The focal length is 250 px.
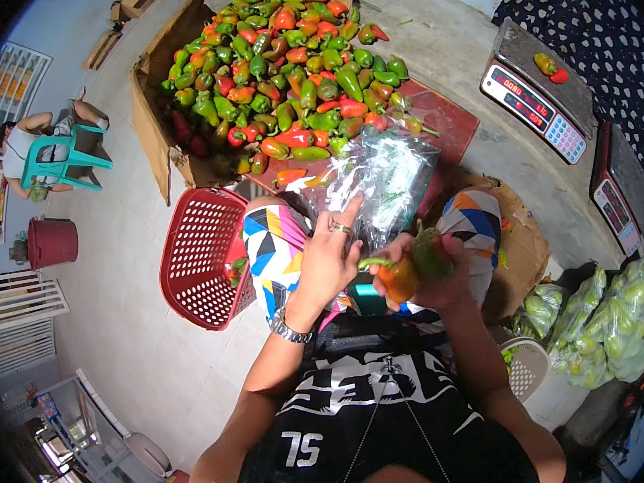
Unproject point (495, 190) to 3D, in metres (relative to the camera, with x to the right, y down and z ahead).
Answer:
(0.548, -0.163, 0.639)

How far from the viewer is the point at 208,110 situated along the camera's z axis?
469 mm

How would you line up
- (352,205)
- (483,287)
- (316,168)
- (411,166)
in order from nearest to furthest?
(352,205), (483,287), (411,166), (316,168)

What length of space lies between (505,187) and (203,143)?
0.88 m

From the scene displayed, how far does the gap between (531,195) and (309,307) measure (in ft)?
2.48

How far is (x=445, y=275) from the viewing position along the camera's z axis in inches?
11.67

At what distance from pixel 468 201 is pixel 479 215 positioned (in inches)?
1.28

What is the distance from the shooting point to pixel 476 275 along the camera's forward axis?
37.5 cm

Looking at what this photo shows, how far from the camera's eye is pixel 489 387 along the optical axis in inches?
10.85

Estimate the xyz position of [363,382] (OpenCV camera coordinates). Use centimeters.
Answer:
(5.0, 17.5, 27.1)

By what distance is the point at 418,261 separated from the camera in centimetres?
29.3

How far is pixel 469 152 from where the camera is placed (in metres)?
0.68

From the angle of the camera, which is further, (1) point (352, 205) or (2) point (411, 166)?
(2) point (411, 166)

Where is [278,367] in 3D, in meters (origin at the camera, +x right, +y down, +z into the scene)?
(-0.070, 0.199, 0.354)

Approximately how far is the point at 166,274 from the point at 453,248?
2.692ft

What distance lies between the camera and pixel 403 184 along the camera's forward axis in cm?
50.3

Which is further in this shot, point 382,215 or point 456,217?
point 382,215

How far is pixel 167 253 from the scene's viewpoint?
0.70 meters

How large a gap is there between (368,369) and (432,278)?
0.15 meters

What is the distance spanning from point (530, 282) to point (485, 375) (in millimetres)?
593

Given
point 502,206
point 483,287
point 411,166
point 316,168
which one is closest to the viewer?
point 483,287

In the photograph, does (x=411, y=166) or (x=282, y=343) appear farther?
(x=411, y=166)

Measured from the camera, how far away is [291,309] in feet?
1.21
